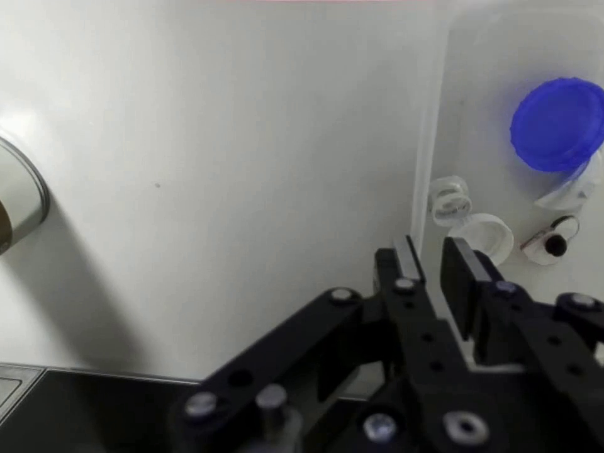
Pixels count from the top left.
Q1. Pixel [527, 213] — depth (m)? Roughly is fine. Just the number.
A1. 0.22

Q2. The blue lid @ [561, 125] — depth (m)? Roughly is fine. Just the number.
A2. 0.19

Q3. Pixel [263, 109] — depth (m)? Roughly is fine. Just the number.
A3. 0.22

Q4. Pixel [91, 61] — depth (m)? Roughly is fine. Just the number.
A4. 0.23

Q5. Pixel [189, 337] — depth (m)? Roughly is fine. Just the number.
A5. 0.32

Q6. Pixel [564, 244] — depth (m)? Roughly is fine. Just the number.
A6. 0.22

